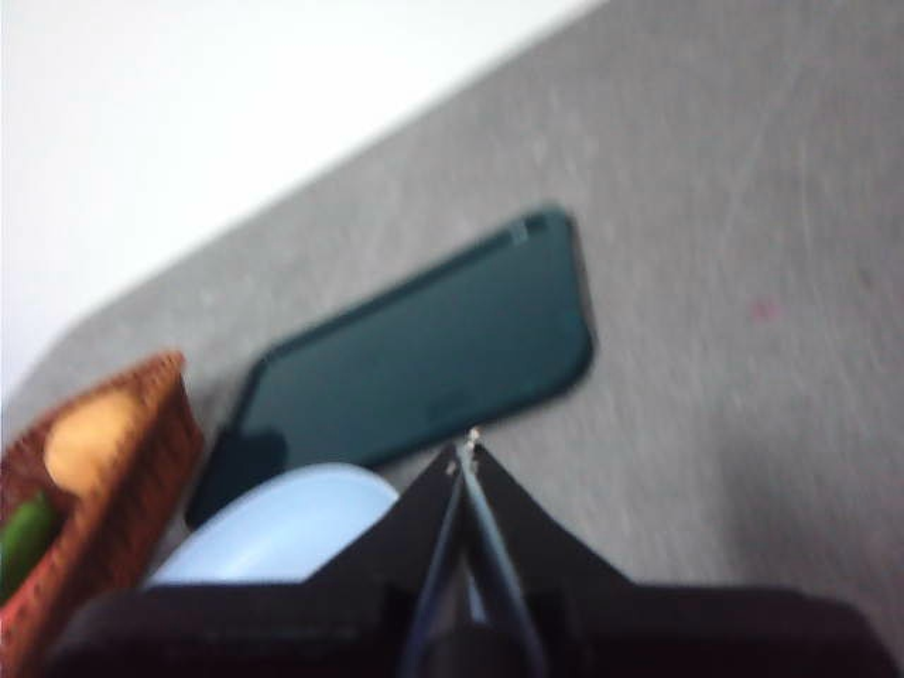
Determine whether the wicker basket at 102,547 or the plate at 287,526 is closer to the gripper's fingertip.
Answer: The plate.
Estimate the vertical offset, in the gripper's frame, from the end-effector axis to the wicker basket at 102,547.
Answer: Down by 6.4 inches.
